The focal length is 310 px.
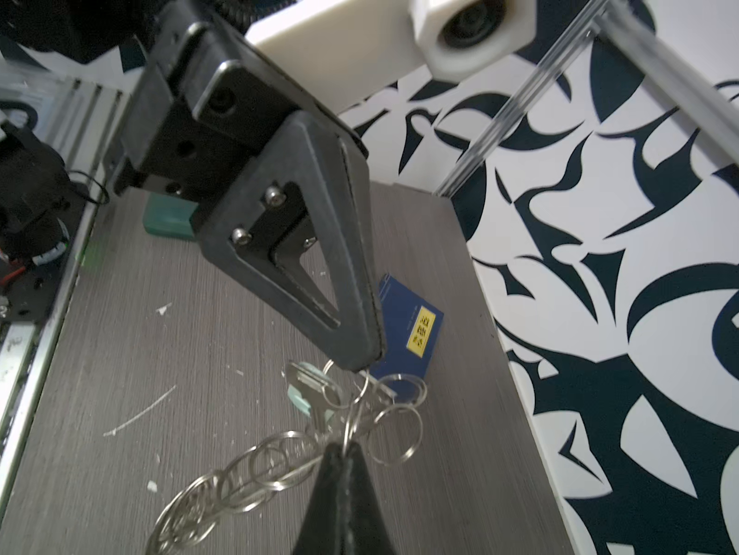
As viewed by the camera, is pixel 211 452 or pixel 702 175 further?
pixel 702 175

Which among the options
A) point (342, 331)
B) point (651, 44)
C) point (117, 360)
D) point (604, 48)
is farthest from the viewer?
point (604, 48)

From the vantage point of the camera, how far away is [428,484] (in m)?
0.45

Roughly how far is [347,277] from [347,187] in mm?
30

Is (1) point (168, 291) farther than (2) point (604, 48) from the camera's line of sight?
No

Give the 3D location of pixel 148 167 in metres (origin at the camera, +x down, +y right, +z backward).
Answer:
(-0.033, -0.072, -0.095)

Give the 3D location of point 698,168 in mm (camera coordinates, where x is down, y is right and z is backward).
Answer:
(-137, 439, -462)

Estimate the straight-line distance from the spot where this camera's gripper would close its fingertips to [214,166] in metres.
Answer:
0.10

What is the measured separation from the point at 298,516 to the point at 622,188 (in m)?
0.65

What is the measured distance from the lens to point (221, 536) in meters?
0.32

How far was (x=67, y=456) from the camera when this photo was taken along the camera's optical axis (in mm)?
285

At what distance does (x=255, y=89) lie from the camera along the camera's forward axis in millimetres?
87

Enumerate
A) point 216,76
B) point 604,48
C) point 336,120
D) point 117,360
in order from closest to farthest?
point 216,76 → point 336,120 → point 117,360 → point 604,48

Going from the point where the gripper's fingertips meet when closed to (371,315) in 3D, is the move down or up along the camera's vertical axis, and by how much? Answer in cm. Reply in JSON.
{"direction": "up", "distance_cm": 4.0}

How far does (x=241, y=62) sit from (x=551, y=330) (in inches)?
26.09

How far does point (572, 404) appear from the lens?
56.7cm

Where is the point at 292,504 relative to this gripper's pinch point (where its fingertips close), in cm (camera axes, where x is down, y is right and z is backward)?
(20.0, -8.3, -26.4)

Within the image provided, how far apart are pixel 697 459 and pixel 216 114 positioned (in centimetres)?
63.8

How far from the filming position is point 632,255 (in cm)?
51.6

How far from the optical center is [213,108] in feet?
0.28

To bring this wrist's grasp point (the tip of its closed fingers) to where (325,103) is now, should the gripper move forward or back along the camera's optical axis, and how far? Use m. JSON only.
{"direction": "forward", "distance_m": 0.035}

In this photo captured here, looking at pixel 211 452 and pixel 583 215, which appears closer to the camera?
pixel 211 452

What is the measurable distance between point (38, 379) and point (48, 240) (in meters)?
0.15

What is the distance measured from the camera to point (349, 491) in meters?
0.07

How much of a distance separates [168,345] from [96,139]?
1.149 ft

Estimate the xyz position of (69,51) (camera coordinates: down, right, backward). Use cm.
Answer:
(-10.0, -14.2, -13.5)

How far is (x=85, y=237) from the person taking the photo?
38.5 cm
